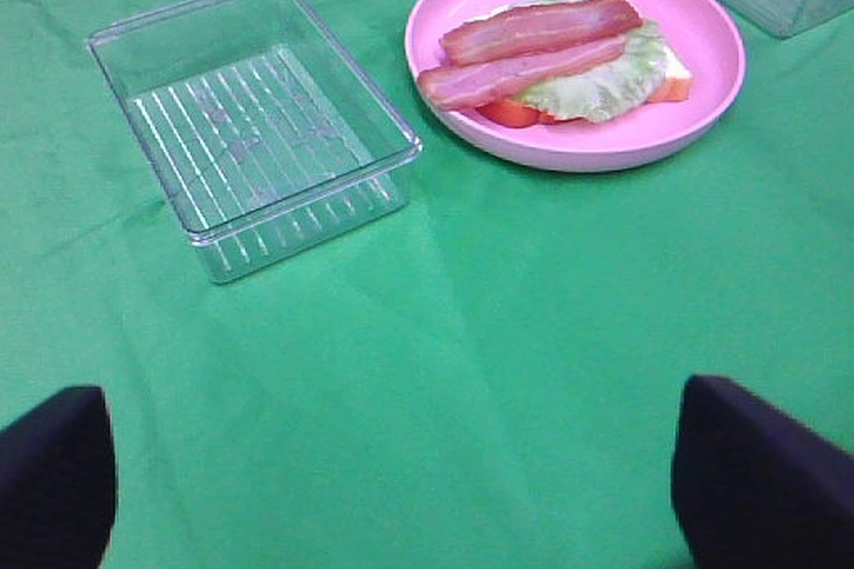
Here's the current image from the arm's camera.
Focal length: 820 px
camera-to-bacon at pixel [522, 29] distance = 52 centimetres
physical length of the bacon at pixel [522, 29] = 13 centimetres
